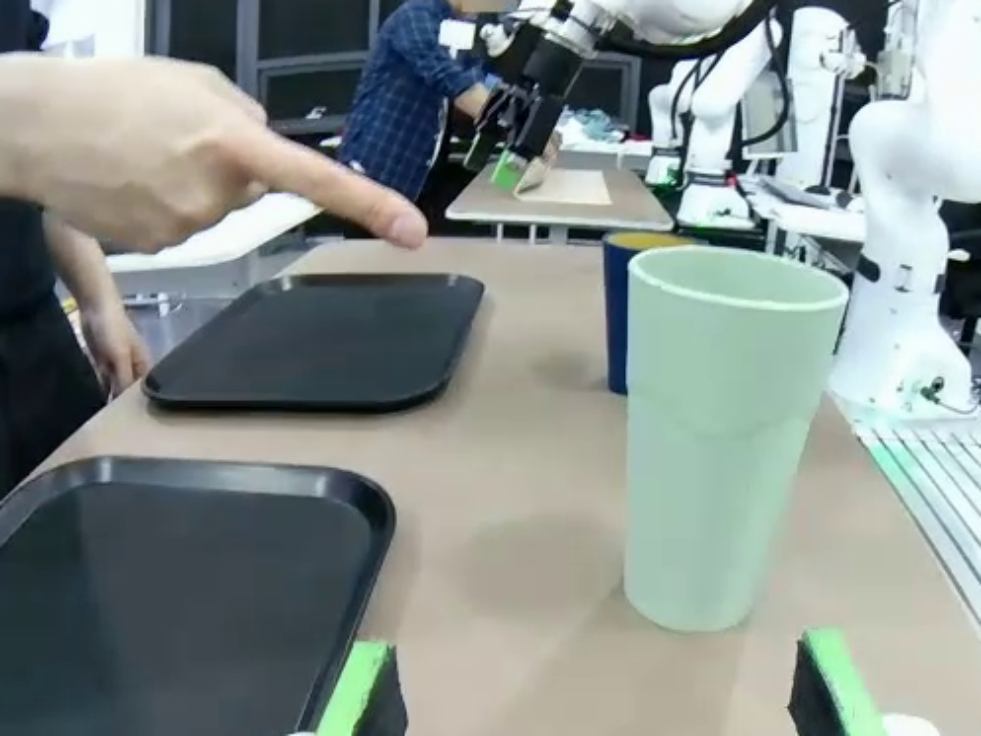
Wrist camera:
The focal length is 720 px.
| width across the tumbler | 7 cm |
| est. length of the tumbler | 17 cm |
